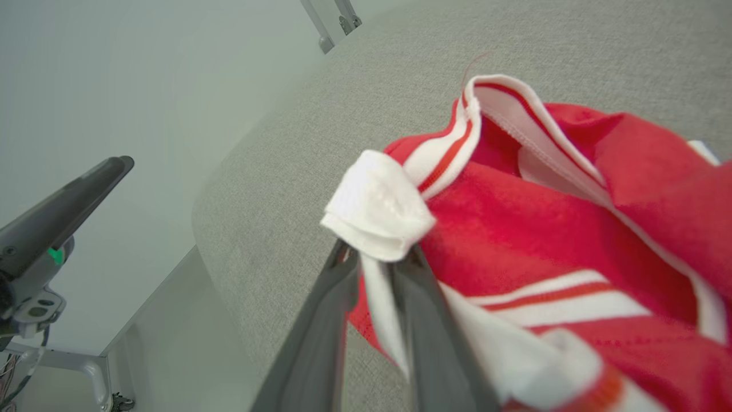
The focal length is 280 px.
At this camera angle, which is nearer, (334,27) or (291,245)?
(291,245)

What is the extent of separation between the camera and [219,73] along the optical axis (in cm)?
66.3

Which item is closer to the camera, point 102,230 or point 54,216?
point 54,216

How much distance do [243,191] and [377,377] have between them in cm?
30.1

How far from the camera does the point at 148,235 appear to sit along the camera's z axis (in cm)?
64.9

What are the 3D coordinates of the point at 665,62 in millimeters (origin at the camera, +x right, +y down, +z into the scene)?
(206, -97, 180)

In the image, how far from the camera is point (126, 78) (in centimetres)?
55.0

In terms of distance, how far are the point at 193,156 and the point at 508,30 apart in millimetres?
690

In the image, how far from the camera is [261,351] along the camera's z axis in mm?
228

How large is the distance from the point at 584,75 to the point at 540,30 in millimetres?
89

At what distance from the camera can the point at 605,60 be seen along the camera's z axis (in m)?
0.206

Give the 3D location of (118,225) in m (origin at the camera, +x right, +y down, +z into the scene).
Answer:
(-0.554, 0.051, 0.609)

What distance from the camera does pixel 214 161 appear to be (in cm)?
70.1

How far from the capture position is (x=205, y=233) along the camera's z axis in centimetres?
38.3

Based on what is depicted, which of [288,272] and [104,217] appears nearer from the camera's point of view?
[288,272]

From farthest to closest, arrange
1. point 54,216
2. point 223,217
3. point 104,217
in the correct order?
point 104,217
point 223,217
point 54,216

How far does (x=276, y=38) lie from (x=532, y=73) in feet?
2.288

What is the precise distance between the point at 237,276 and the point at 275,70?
63.8 cm

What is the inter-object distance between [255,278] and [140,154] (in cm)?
53.7

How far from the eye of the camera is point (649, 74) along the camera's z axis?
0.593 feet

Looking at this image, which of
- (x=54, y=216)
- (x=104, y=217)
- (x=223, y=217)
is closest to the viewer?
(x=54, y=216)

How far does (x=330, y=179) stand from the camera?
0.947ft

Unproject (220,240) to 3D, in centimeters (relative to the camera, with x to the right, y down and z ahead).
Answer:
(-18.2, 4.6, 34.8)
